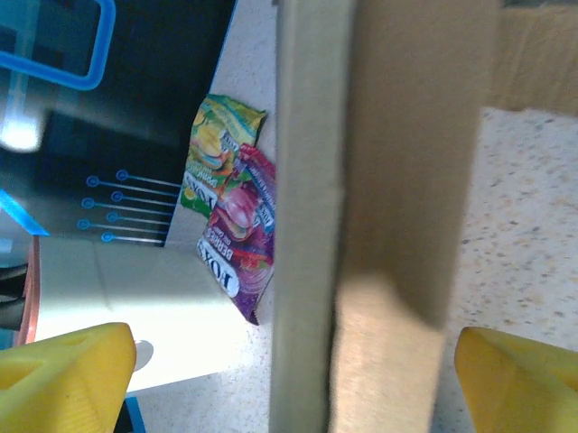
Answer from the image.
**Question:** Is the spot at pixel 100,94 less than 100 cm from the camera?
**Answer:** yes

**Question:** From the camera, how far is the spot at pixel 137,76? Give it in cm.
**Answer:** 51 cm

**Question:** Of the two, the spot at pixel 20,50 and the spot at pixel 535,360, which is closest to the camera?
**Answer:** the spot at pixel 535,360

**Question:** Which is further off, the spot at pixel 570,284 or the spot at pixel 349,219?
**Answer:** the spot at pixel 570,284

